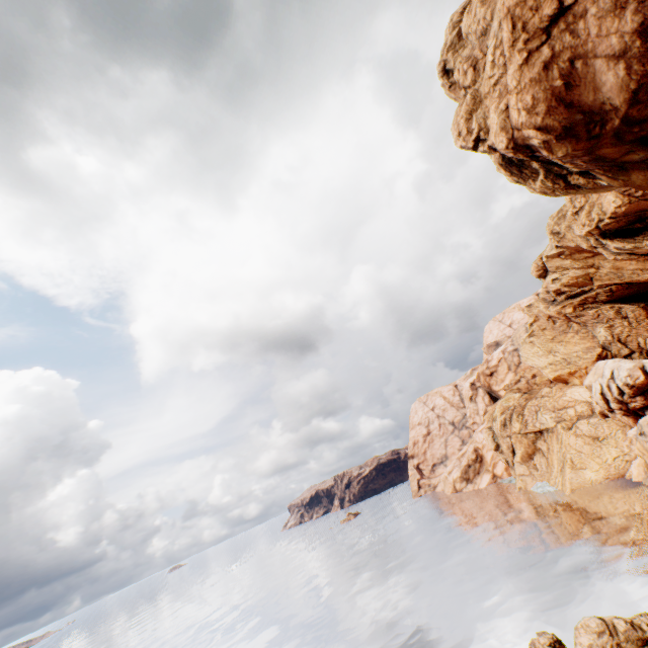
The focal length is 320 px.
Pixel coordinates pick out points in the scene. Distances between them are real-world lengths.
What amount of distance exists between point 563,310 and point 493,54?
157 feet

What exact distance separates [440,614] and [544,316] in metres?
49.3

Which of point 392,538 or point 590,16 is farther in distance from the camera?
point 392,538

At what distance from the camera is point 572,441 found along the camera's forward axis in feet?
167

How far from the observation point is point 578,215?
34188mm

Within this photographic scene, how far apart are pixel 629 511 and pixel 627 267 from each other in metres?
28.0

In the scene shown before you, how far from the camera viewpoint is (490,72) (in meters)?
16.2

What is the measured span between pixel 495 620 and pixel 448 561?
17093 mm

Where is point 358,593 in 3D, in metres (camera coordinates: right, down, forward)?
(4.83, 37.29, 44.78)

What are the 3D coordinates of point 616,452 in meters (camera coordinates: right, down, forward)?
(41.13, 18.04, 45.62)

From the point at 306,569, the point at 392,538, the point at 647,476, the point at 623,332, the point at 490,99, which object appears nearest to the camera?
the point at 490,99

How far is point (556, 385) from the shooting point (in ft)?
202

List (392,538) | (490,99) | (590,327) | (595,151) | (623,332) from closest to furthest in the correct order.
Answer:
1. (595,151)
2. (490,99)
3. (623,332)
4. (590,327)
5. (392,538)

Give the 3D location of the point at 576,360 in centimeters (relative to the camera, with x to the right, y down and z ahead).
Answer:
(4286, 627, 5497)

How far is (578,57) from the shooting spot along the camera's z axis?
1198 centimetres

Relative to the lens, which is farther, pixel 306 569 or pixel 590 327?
pixel 306 569

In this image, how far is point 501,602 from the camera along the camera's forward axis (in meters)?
28.4

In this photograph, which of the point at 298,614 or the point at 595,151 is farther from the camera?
the point at 298,614

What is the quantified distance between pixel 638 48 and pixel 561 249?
133ft

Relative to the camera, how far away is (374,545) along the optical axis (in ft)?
217

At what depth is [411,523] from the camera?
2741 inches

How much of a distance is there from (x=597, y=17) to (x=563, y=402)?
203 ft

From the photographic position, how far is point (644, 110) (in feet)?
38.5
